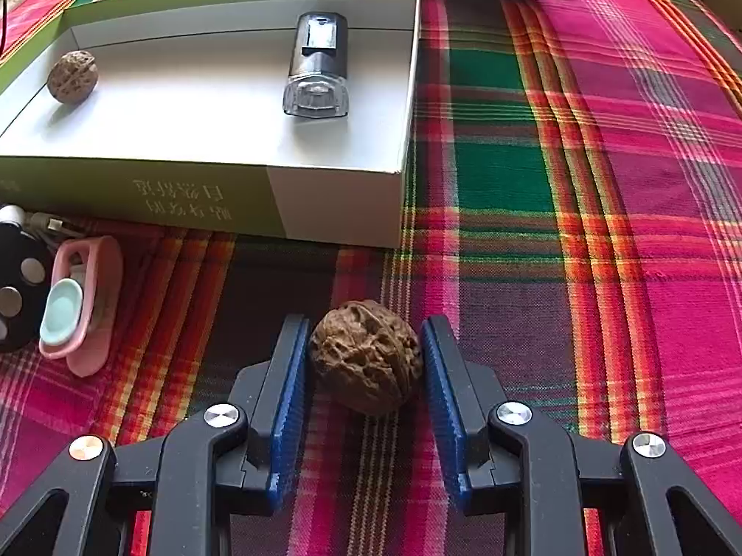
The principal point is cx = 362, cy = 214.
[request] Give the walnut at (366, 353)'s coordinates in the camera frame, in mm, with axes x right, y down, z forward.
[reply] (1, 33, 104)
